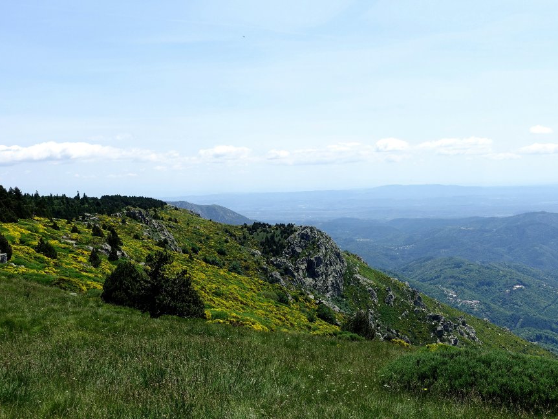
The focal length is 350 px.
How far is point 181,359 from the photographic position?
9280mm

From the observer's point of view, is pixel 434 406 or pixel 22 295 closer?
pixel 434 406

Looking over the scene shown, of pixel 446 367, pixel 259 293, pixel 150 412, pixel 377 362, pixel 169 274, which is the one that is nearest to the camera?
pixel 150 412

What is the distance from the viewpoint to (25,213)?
159ft

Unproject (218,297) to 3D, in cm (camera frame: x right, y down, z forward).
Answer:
(-682, 1001, 4067)

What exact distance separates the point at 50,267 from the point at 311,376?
90.1 feet

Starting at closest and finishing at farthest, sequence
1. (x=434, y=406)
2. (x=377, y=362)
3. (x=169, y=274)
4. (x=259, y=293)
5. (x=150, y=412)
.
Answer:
(x=150, y=412) → (x=434, y=406) → (x=377, y=362) → (x=169, y=274) → (x=259, y=293)

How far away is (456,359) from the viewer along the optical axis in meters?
10.2

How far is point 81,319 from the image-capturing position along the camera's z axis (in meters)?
14.7

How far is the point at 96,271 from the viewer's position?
3389cm

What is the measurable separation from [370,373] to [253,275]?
66597 mm

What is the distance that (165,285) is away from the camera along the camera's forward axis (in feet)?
70.6

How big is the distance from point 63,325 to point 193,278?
32.5 metres

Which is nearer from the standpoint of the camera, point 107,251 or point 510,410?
point 510,410

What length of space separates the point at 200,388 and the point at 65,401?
2.22m

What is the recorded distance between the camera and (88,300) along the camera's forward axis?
65.4ft

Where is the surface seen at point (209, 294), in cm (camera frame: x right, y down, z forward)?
(-775, 961, 4025)

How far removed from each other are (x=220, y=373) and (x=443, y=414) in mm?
4831

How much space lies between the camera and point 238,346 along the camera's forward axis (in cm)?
1241

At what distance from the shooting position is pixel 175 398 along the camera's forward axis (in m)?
6.35

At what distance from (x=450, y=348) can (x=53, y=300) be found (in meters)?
18.1

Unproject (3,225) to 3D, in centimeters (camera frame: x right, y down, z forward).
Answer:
(-2796, 168, 3779)

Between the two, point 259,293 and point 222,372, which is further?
point 259,293
